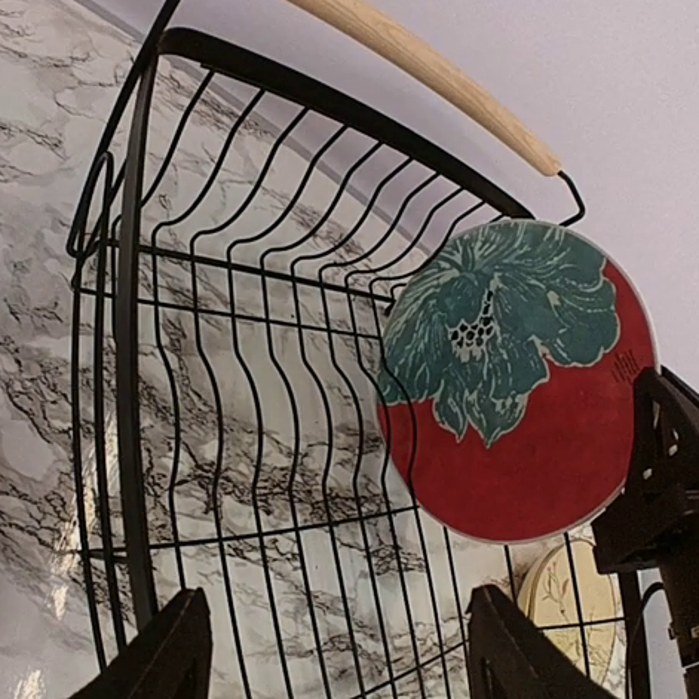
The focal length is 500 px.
### Compared with panning left, does panning the camera right carry more or less chance of the red plate at (518, 336) blocking the middle of the view?
A. less B. more
B.

### If the red plate at (518, 336) were pushed to the left in the image, would it end up nearer the photo's centre?
A. yes B. no
A.

